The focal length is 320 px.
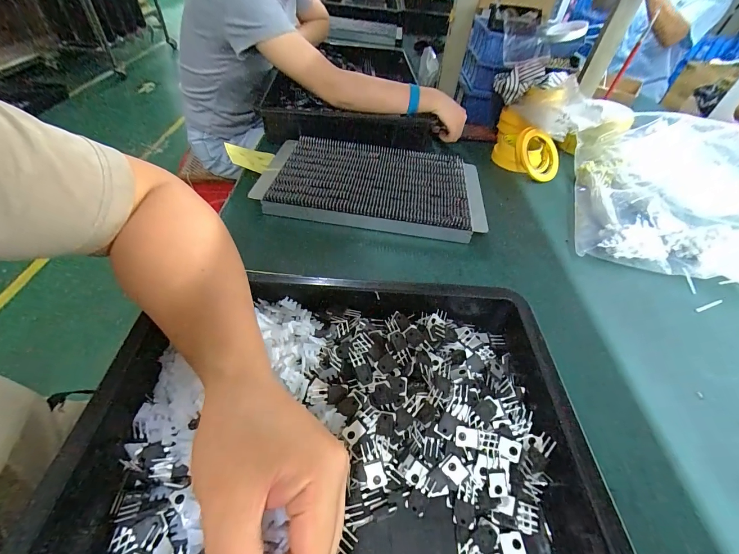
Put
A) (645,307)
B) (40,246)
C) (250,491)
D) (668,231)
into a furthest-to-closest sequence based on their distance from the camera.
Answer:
(668,231) > (645,307) > (40,246) > (250,491)

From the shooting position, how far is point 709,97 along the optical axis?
1856mm

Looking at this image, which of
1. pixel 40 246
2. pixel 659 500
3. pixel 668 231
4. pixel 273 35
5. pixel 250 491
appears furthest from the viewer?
pixel 273 35

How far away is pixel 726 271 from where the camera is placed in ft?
1.696

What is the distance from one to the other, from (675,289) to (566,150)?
1.543 feet

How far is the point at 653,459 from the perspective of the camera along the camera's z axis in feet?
1.035

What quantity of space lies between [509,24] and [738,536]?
936 mm

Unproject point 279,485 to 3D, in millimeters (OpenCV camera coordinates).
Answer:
(-44, 102, 159)

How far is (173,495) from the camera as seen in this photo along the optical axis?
248mm

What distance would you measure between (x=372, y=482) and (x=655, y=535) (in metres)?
0.248

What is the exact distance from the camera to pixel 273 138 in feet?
2.336

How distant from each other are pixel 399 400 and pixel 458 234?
304 millimetres

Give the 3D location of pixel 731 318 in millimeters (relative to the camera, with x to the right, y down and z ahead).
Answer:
(508, 59, 453)

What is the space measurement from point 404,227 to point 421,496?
35.6cm

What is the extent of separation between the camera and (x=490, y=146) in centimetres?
77.6

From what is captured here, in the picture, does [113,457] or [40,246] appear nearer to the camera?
[40,246]

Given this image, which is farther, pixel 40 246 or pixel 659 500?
pixel 659 500

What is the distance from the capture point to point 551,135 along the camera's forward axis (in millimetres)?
691

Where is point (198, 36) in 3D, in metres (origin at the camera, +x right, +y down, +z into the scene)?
(-0.381, -0.534, 0.718)

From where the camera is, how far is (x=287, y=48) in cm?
62.6

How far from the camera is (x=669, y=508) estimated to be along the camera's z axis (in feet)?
0.948

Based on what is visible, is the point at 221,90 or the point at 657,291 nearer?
the point at 657,291

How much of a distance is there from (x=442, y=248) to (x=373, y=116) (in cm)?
34.1
